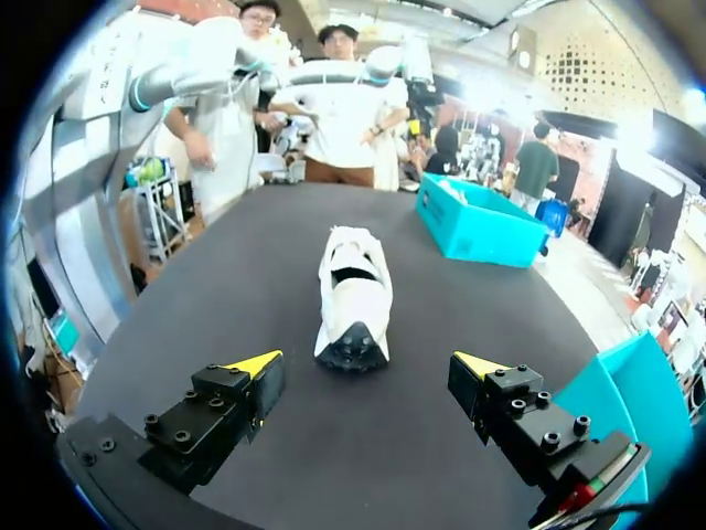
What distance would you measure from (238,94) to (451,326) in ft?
3.92

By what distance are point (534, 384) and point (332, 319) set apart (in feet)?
0.67

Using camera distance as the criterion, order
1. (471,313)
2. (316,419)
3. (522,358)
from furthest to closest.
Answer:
(471,313)
(522,358)
(316,419)

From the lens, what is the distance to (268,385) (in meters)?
0.10

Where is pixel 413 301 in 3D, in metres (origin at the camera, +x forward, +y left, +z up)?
(0.396, -0.077, -0.053)

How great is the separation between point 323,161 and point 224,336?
1.18 metres

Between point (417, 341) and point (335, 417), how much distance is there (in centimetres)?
16.2

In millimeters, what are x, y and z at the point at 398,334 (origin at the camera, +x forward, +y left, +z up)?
(332, -45, -92)

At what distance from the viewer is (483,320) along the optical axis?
37.4 centimetres

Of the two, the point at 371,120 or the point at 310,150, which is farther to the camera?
the point at 310,150

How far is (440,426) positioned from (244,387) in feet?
0.77

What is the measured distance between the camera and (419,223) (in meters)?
0.72

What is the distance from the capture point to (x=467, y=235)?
1.679 ft

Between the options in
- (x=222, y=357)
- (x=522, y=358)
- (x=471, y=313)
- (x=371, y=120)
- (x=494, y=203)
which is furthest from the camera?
(x=371, y=120)

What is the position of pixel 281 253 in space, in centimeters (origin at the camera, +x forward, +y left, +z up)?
(47.0, 18.4, 3.9)

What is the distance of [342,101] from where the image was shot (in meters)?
1.03

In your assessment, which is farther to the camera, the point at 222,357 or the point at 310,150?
the point at 310,150

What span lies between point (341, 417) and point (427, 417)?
0.10m

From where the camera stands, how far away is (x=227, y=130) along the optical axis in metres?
0.74

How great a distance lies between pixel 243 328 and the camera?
29.3 centimetres

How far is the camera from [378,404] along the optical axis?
0.769 ft

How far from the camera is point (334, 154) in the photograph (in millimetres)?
1183

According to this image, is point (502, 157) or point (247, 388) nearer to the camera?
point (247, 388)
